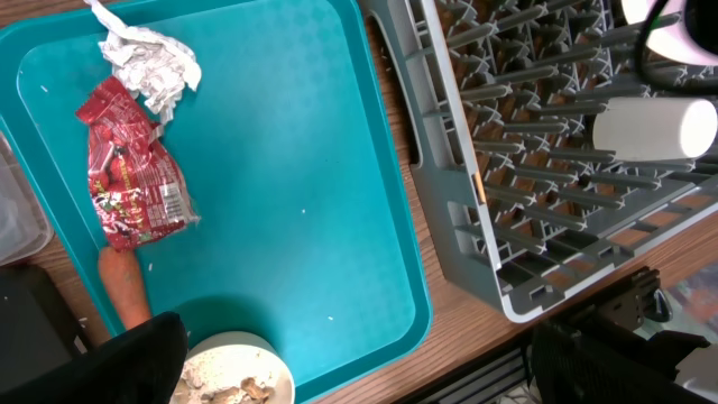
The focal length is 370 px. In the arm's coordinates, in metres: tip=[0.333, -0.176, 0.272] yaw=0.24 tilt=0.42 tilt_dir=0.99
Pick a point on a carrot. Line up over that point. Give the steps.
Carrot: at (120, 274)
Going straight down, the gripper lands at: (269, 189)
Error right in the image ≈ -0.126 m
Error up in the image ≈ -0.064 m
Image right, in the arm's axes = (cos(yaw), sin(yaw)) = (cos(0.24), sin(0.24)) = (0.971, 0.238)
Image up, in the arm's axes = (-sin(yaw), cos(yaw)) = (-0.238, 0.971)
Move = error right × image right + error up × image up = -0.126 × (0.971, 0.238) + (-0.064) × (-0.238, 0.971) = (-0.107, -0.092) m
Goal = tip + move = (0.333, -0.176) + (-0.107, -0.092) = (0.226, -0.268) m
Length of the move = √((-0.107)² + (-0.092)²) = 0.141 m
Lined up to begin with (within 0.02 m)? 0.141 ≥ 0.02, so no
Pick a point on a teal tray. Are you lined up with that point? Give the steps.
Teal tray: at (293, 269)
Going straight down, the gripper lands at: (269, 189)
Error right in the image ≈ 0.022 m
Error up in the image ≈ -0.084 m
Image right, in the arm's axes = (cos(yaw), sin(yaw)) = (cos(0.24), sin(0.24)) = (0.971, 0.238)
Image up, in the arm's axes = (-sin(yaw), cos(yaw)) = (-0.238, 0.971)
Move = error right × image right + error up × image up = 0.022 × (0.971, 0.238) + (-0.084) × (-0.238, 0.971) = (0.041, -0.076) m
Goal = tip + move = (0.333, -0.176) + (0.041, -0.076) = (0.374, -0.252) m
Length of the move = √(0.041² + (-0.076)²) = 0.086 m
Lined up (within 0.02 m)? 0.086 ≥ 0.02, so no
